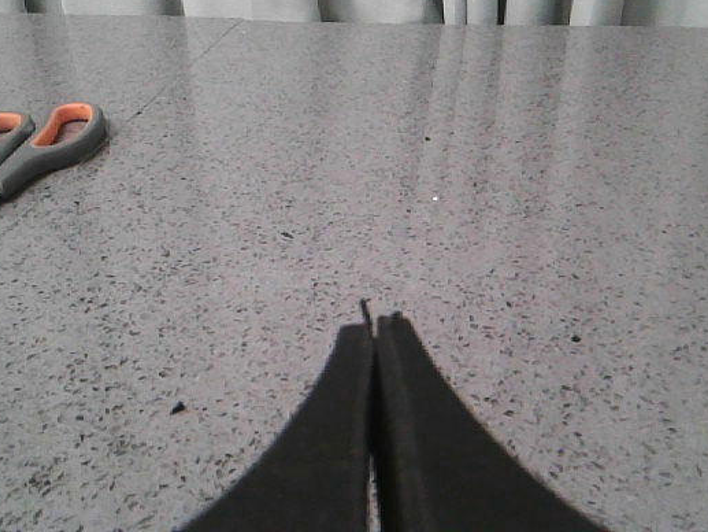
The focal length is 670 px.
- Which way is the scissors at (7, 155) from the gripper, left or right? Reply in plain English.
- That's left.
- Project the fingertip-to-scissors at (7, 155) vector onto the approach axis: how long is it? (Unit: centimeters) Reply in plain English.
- The scissors at (7, 155): 23.4 cm.
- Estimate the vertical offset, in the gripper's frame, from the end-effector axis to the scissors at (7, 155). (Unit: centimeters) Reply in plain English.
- The gripper should go 3.5 cm down.
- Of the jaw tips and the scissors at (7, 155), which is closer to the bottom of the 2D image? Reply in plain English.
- The jaw tips are closer to the bottom edge than the scissors at (7, 155).
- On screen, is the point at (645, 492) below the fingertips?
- Yes.
